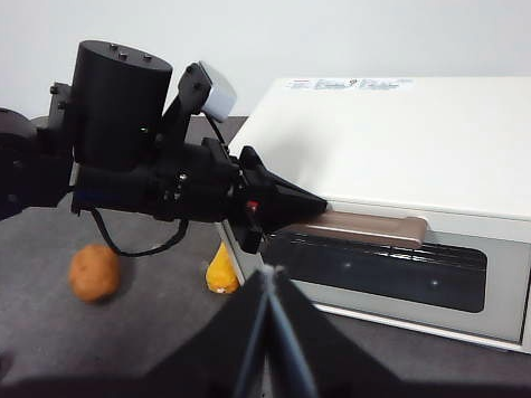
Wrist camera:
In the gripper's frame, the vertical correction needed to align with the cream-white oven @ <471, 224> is 10 cm down.
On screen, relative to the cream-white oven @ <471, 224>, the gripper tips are lower.
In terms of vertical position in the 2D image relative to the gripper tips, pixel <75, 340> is further down.
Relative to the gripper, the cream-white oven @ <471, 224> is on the right.
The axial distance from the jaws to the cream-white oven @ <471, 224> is 25 cm.
